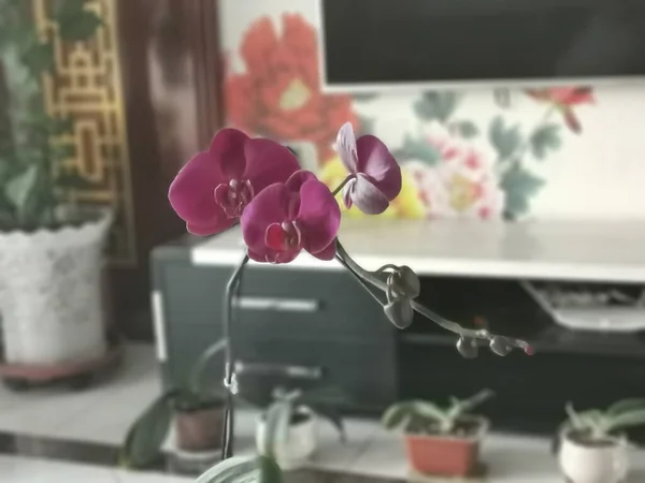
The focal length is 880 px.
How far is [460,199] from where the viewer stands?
7.80 feet

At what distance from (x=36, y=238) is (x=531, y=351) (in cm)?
181

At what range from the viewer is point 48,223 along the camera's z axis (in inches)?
93.7

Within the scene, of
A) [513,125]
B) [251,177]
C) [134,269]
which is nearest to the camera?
[251,177]

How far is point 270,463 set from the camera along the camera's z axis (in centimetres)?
68

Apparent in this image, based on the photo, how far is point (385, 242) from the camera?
2141 mm

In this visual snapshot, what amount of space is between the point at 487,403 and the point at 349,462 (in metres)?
0.37

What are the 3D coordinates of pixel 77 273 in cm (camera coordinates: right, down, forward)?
(-66, 9, 240)

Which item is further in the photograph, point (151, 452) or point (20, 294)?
point (20, 294)

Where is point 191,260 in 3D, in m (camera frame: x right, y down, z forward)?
(-0.32, 0.05, 2.16)

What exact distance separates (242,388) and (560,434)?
30.9 inches

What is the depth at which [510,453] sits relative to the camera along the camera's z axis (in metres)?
1.98

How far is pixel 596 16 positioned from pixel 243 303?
1075mm

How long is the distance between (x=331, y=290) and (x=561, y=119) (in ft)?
2.48

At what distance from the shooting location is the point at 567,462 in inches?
69.4

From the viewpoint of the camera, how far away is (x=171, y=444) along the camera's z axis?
208cm

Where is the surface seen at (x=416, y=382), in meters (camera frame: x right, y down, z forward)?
(0.23, 0.34, 2.14)

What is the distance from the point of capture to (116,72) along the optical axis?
2.61 meters

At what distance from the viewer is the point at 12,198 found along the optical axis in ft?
7.53

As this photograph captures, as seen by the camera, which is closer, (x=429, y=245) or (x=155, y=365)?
(x=429, y=245)

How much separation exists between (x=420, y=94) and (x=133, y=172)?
0.90 metres

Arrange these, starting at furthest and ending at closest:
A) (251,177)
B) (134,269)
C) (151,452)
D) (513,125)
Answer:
(134,269) → (513,125) → (151,452) → (251,177)

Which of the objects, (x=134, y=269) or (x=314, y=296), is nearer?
(x=314, y=296)
